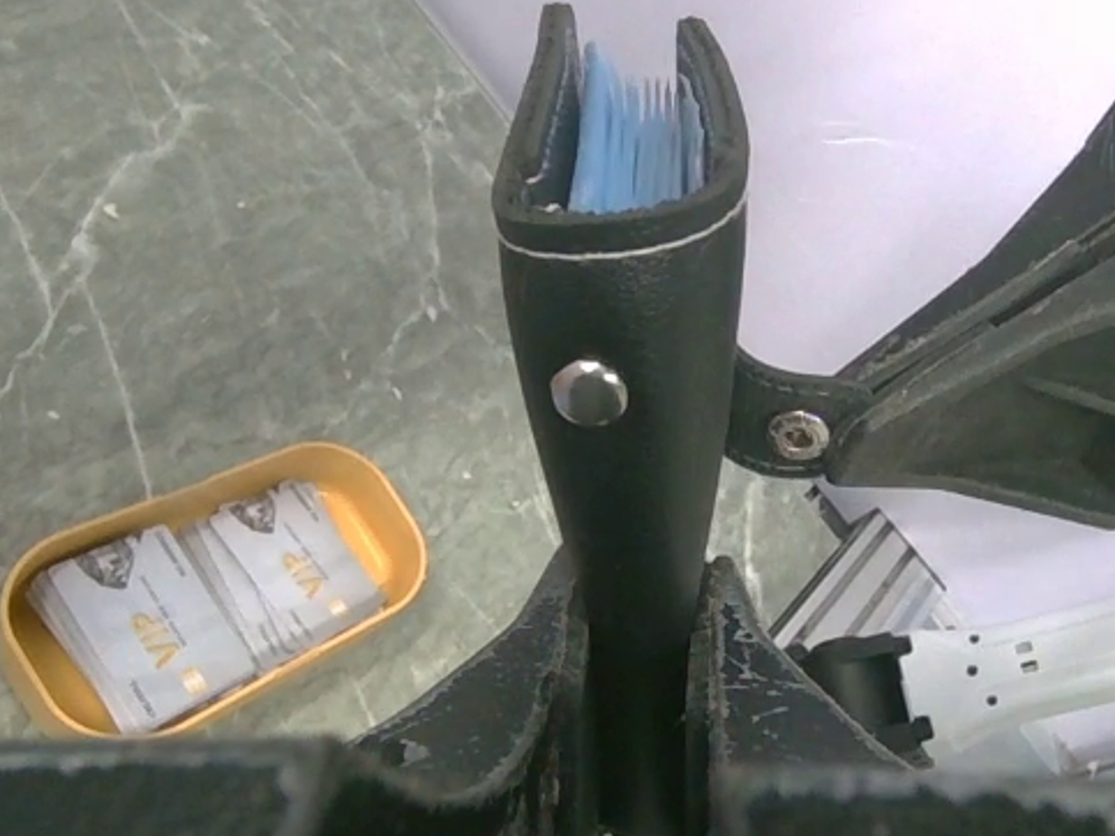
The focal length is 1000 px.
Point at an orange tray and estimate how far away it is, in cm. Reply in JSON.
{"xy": [363, 502], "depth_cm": 54.9}
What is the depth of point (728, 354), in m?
0.092
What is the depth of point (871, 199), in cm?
75.7
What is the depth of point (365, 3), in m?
0.788
